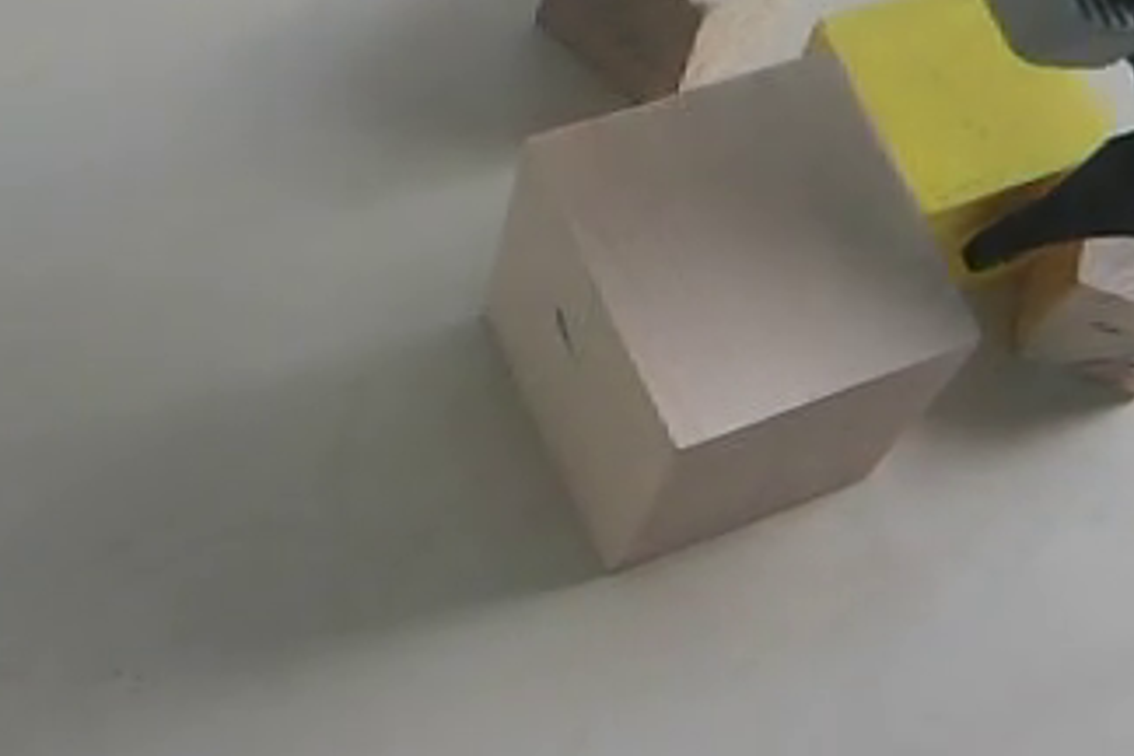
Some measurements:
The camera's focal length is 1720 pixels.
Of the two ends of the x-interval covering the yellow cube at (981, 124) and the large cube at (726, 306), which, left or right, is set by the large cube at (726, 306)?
left
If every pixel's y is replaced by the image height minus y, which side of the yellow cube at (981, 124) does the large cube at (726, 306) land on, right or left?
left
